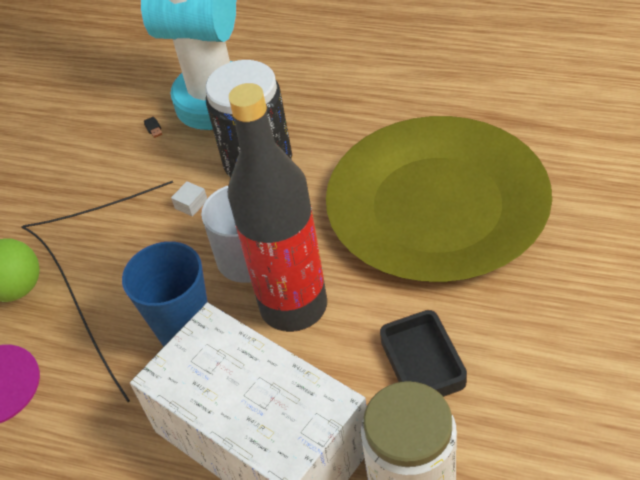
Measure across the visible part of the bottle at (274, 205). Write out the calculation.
Physical span ≈ 7.3 cm
Opposite edges: (233, 216), (309, 197)
Span in pixels = √((309 − 233)² + (216 − 197)²) = 78 px
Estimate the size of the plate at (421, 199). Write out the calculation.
Physical span ≈ 25.7 cm
Opposite edges: (326, 199), (551, 199)
Span in pixels = 551 − 326 = 225 px
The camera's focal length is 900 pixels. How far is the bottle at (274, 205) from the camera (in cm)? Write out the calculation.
Depth = focal length × physical span ÷ span in pixels = 900 × 7.3 ÷ 78 = 84.2 cm
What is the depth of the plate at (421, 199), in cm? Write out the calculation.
Depth = focal length × physical span ÷ span in pixels = 900 × 25.7 ÷ 225 = 102.8 cm
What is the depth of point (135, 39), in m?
1.329
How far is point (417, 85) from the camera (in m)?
1.194
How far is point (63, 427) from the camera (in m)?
0.918
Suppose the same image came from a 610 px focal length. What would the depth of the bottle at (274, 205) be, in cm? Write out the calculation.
Depth = focal length × physical span ÷ span in pixels = 610 × 7.3 ÷ 78 = 57.1 cm
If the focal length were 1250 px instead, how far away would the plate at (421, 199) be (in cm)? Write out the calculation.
Depth = focal length × physical span ÷ span in pixels = 1250 × 25.7 ÷ 225 = 142.8 cm
